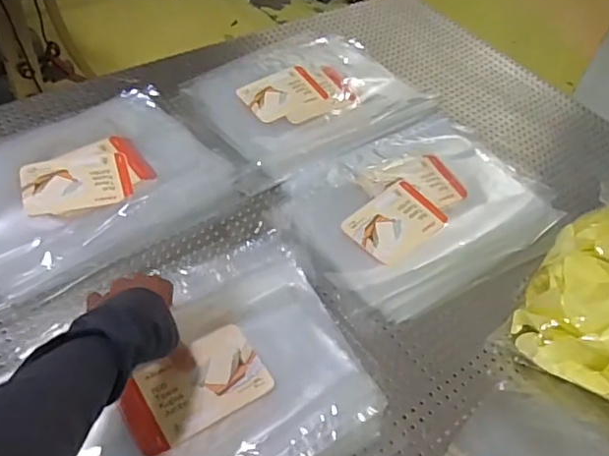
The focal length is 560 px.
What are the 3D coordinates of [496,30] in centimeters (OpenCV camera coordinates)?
(90.9, -93.4, 264.7)

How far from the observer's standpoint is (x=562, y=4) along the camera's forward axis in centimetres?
237.0

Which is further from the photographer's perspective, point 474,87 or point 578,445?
point 474,87

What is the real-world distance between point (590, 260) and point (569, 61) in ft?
6.948

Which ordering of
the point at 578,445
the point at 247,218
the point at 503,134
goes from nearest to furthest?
1. the point at 578,445
2. the point at 247,218
3. the point at 503,134

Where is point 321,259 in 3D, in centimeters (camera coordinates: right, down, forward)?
(2.0, 3.9, 67.9)

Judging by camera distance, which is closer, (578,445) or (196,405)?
(196,405)

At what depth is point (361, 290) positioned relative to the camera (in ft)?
2.175

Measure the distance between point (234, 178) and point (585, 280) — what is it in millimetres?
459

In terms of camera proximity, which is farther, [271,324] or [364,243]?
[364,243]

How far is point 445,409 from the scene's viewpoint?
61.4 cm

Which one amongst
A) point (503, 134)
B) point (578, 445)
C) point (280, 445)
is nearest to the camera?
point (280, 445)

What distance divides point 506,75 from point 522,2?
1.702 metres

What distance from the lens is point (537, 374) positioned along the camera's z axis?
0.657 meters

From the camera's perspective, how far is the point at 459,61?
1.055 m

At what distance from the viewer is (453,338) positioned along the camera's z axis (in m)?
0.664

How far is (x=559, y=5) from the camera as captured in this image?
238.0 centimetres

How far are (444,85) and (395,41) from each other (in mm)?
135

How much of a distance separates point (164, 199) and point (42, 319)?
19.5cm

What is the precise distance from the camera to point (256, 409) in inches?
21.98

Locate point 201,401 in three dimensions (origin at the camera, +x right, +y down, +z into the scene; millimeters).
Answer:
(-103, 173, 558)

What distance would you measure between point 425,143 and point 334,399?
1.378ft

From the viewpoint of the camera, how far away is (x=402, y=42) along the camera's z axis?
42.04 inches
